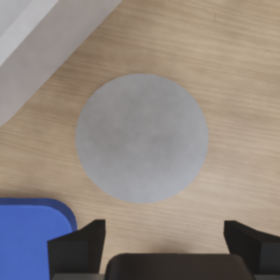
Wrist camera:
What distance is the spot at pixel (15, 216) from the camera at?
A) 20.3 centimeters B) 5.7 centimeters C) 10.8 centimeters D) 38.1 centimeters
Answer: A
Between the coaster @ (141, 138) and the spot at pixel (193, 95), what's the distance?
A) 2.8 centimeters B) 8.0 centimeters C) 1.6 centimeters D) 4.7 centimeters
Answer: D
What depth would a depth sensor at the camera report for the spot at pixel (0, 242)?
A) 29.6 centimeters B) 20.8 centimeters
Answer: B
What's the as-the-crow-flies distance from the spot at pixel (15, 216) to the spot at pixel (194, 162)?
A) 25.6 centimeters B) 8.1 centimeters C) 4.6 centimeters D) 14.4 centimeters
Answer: D
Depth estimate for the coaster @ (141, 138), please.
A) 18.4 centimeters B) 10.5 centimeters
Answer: A
